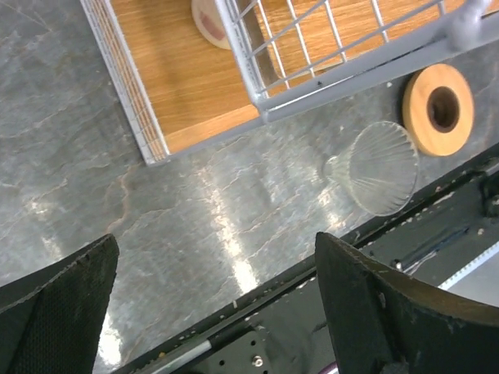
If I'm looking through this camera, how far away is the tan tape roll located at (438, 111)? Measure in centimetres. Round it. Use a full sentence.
Seen from the camera, the tan tape roll located at (438, 111) lies at a depth of 47 centimeters.
